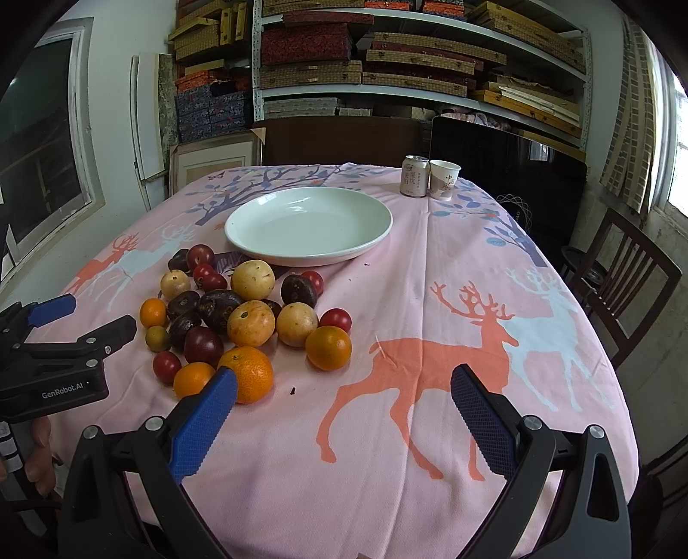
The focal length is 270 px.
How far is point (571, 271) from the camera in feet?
3.287

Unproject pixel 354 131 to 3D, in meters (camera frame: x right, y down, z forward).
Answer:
(0.043, -0.812, 1.153)

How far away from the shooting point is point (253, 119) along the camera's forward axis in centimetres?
119.5

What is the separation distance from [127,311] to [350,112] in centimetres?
134.2

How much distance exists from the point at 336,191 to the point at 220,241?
0.232 m

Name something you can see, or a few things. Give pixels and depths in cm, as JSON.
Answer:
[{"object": "can", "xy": [413, 182], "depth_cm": 54.3}]

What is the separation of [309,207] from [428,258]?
0.242 metres

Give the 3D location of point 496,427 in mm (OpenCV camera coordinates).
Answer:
(49, 44, 68)

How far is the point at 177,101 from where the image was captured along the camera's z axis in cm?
110.3

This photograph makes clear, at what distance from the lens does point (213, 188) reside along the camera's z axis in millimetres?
622

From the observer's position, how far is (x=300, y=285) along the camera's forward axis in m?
0.257

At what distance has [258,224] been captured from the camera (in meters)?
0.418

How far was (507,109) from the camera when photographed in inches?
36.76

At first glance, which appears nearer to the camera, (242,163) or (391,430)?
(391,430)

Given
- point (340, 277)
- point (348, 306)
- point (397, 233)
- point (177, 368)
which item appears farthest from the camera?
point (397, 233)

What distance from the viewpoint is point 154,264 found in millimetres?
346

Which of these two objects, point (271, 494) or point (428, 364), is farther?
point (428, 364)

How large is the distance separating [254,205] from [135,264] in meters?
0.237
